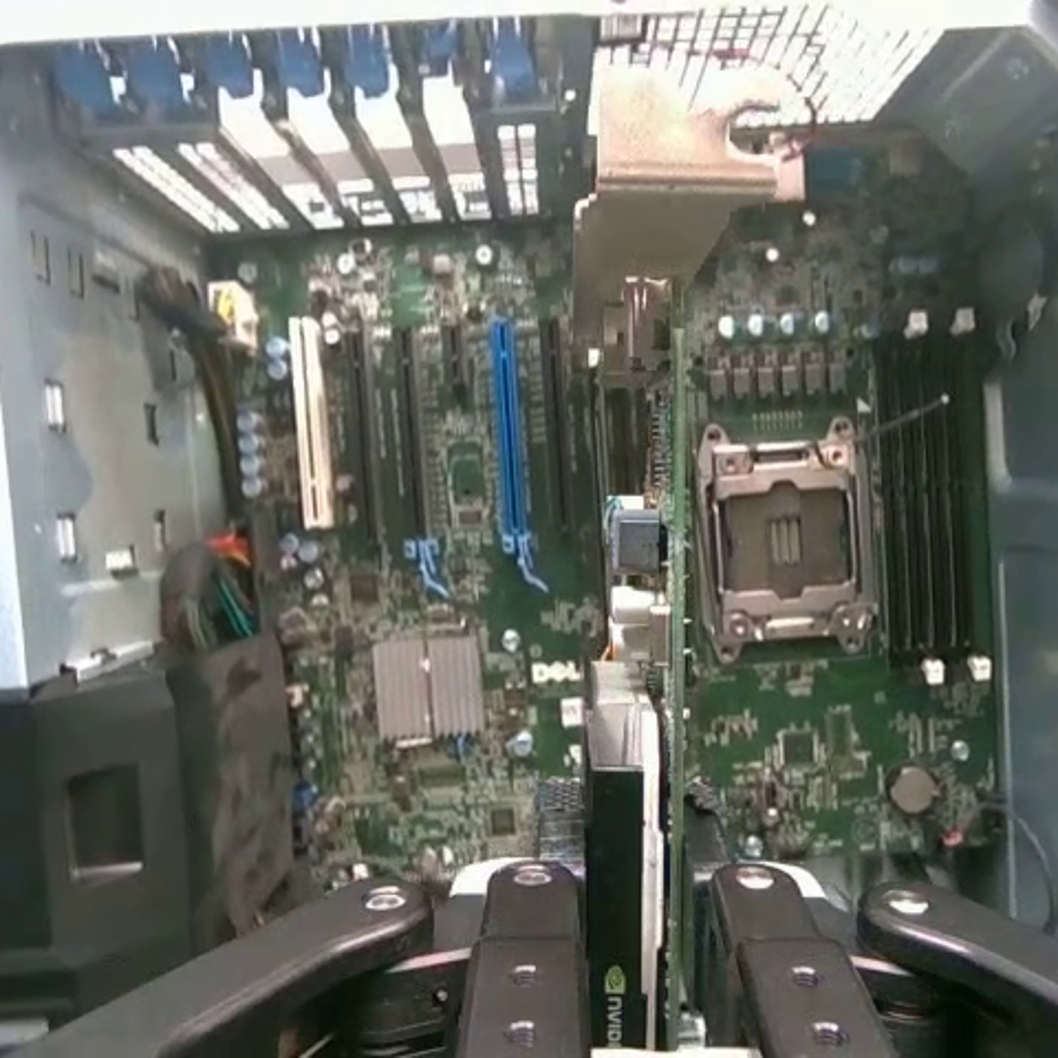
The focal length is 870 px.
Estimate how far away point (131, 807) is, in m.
0.245
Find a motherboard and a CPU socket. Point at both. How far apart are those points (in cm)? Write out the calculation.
Motherboard: pixel (444, 457), depth ~ 37.2 cm
CPU socket: pixel (781, 505), depth ~ 37.5 cm
Gap across the image ~ 14.6 cm
Depth gap = 37.5 - 37.2 = 0.3 cm
Total distance = sqrt(gap across the image**2 + depth gap**2) = sqrt(14.6**2 + 0.3**2) = 14.6 cm
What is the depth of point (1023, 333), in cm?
34.7
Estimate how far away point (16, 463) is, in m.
0.229
